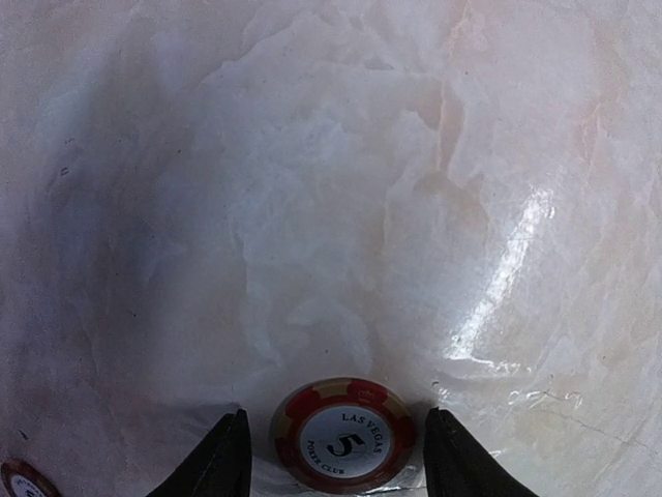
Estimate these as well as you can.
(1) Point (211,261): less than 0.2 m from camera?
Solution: yes
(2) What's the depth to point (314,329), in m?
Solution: 0.094
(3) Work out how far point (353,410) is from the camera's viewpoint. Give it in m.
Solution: 0.093
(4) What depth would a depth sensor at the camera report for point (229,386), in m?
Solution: 0.095
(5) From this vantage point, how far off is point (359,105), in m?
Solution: 0.091
